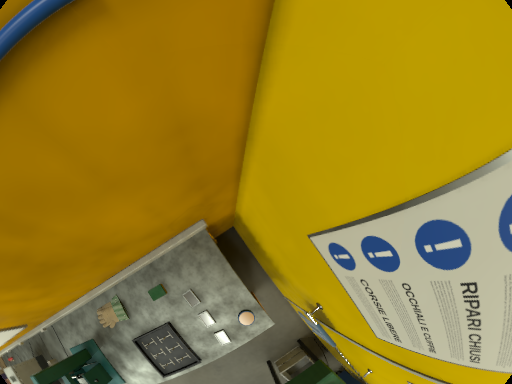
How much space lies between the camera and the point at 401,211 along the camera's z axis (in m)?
0.181

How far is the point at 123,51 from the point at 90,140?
0.121 metres

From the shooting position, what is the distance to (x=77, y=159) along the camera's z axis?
0.172 metres

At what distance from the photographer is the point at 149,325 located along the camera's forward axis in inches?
30.00

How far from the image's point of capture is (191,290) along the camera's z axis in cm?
86.1

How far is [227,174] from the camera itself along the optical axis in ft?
1.940

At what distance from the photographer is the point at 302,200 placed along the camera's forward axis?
0.394m

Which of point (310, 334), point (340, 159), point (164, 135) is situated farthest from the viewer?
point (310, 334)

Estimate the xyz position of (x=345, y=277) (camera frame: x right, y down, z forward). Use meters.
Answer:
(0.216, 0.207, 0.391)

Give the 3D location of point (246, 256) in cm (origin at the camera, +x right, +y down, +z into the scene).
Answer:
(-9.4, 63.5, 179.1)

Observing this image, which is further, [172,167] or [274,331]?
[274,331]

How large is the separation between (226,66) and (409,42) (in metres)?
0.224

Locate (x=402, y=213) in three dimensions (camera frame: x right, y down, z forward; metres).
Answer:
(0.177, 0.026, 0.181)

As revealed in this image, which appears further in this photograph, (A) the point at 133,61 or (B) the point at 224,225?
(B) the point at 224,225

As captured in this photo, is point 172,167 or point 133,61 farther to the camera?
point 172,167

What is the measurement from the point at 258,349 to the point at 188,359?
1093 mm

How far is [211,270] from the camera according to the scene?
92.8 centimetres

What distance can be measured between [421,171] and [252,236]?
3.726 feet

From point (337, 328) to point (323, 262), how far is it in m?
0.587

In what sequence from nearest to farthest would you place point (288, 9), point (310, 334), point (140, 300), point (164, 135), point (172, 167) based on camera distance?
point (288, 9), point (164, 135), point (172, 167), point (140, 300), point (310, 334)

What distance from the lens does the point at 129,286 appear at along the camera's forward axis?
0.817m

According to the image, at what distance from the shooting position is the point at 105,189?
26.2cm

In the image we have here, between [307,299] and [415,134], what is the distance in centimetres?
100.4
